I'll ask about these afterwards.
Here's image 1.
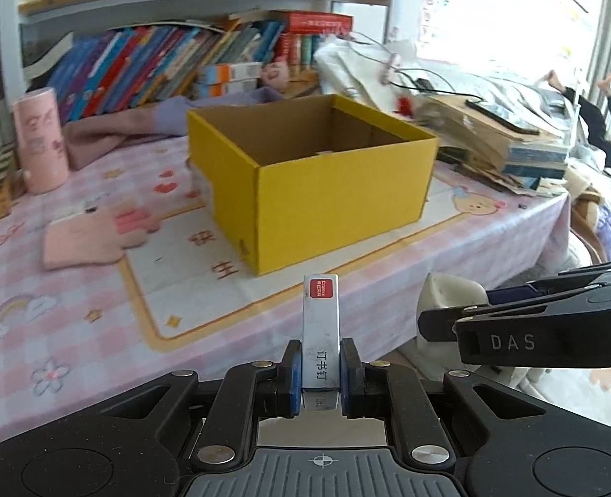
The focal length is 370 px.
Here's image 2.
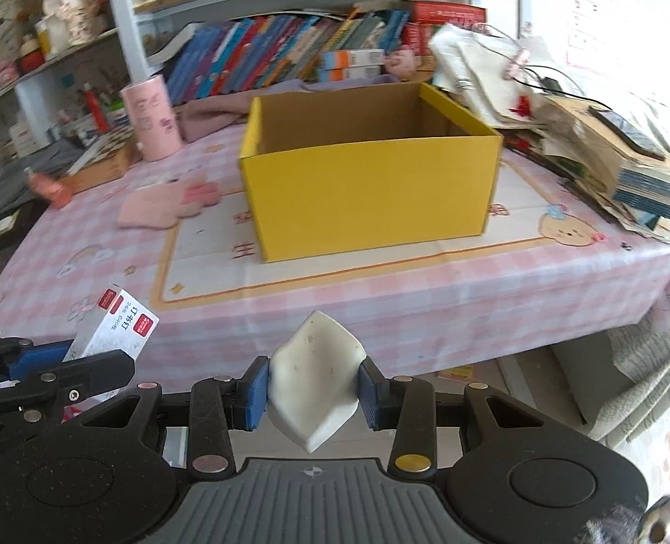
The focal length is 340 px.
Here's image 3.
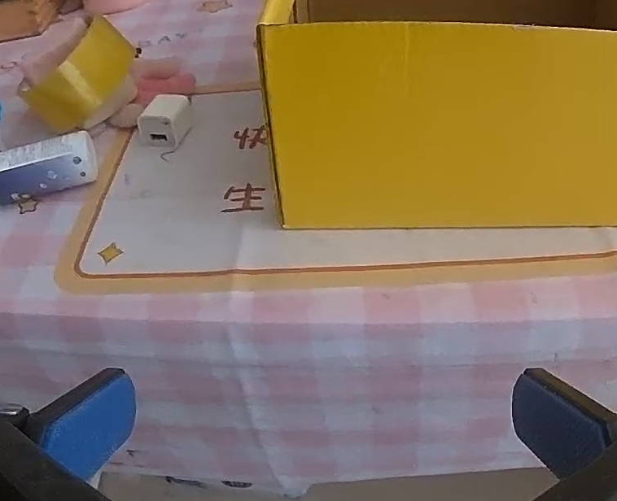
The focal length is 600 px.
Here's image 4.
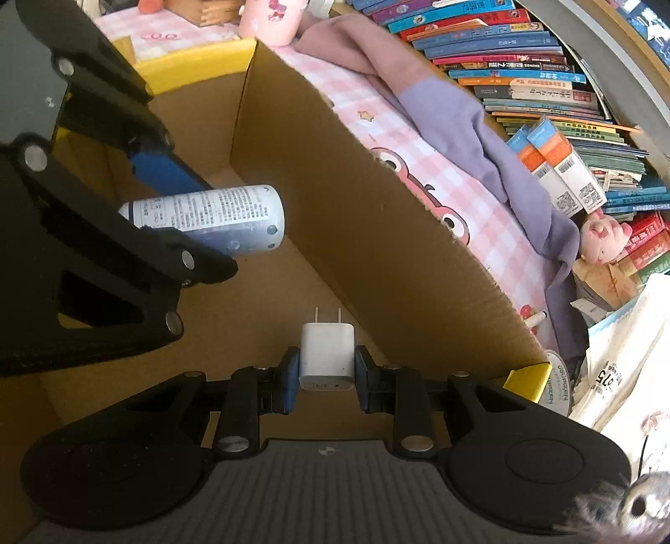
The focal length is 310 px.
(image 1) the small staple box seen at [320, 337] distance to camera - 13.1 cm
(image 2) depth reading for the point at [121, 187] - 52.2 cm
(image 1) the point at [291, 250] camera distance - 36.7 cm
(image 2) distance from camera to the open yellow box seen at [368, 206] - 31.1 cm
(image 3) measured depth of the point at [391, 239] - 31.6 cm
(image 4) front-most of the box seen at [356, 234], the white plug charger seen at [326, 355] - the white plug charger
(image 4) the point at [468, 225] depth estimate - 31.6 cm
